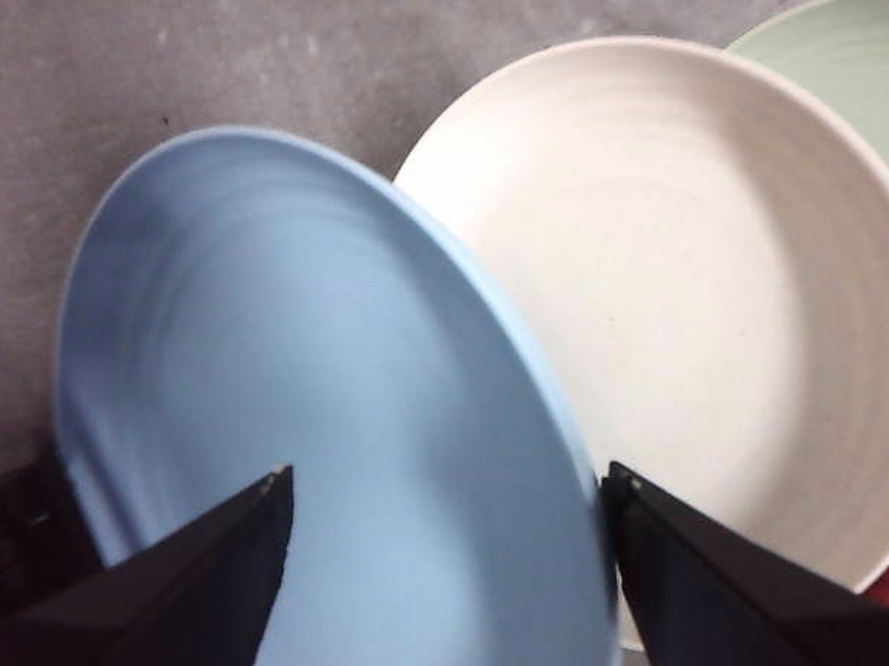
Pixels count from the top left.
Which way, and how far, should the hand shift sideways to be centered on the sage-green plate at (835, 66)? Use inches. Approximately 6.7 inches right.
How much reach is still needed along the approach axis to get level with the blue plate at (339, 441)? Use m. I'd say 0.054 metres.
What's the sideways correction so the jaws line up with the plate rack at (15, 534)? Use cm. 15.0 centimetres left, roughly.
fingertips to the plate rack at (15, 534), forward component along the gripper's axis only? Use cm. I'd say 7.8 centimetres.
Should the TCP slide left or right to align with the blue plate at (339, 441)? Left.
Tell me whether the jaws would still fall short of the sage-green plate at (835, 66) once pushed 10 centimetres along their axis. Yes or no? yes
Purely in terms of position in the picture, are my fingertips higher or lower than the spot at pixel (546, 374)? In the picture, the fingertips appear lower than the spot at pixel (546, 374).
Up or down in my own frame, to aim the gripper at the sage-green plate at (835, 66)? Shift up.
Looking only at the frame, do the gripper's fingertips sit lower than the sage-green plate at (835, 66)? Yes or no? Yes.
